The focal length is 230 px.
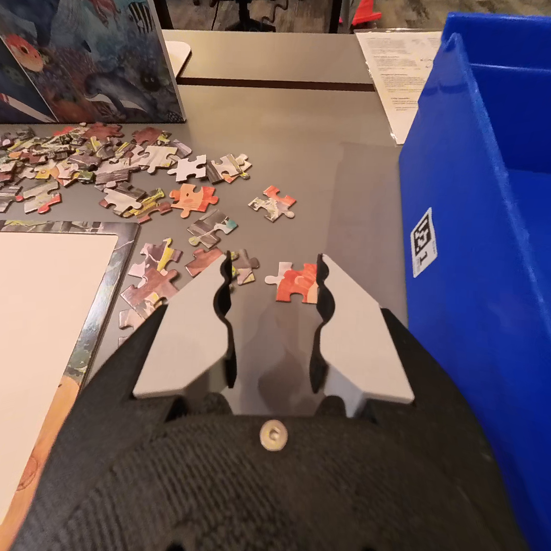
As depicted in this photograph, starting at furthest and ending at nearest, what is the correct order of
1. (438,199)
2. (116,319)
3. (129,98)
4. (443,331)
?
(129,98)
(116,319)
(438,199)
(443,331)

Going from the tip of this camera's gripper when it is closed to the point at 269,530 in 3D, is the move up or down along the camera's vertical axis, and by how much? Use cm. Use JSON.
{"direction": "down", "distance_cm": 5.7}

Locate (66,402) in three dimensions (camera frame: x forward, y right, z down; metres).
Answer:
(0.145, -0.131, 0.080)

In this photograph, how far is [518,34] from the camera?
159mm

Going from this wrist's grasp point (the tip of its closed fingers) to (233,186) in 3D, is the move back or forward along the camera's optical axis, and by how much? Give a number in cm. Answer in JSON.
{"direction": "forward", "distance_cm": 7.8}

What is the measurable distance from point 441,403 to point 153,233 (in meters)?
0.221

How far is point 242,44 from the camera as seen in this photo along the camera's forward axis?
14.57 inches

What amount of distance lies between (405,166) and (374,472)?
0.243 meters

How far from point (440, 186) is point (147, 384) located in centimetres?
17.7

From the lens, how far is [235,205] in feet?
0.719

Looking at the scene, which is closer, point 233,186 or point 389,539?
point 389,539

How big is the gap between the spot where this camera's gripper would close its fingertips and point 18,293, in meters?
0.203

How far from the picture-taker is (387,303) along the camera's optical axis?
6.81 inches

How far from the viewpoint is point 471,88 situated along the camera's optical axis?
0.384 feet

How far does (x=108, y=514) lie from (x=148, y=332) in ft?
0.156

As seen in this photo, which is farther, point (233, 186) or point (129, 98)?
point (129, 98)

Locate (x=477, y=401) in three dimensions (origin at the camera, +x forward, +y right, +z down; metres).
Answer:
(0.086, 0.076, 0.047)

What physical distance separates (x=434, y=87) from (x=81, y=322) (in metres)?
0.307

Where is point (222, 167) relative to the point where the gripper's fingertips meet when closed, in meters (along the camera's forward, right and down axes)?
(0.086, -0.055, -0.097)

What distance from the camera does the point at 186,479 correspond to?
0.143 ft

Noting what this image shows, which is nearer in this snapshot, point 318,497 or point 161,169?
point 318,497

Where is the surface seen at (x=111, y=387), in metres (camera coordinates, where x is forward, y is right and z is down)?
(0.063, -0.045, 0.030)

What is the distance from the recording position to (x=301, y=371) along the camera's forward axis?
153 mm

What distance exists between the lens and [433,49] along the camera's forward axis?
1.149ft

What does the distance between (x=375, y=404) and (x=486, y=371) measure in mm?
56

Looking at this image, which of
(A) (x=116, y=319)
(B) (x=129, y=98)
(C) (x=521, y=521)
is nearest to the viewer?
(C) (x=521, y=521)

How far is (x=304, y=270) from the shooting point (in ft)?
0.609
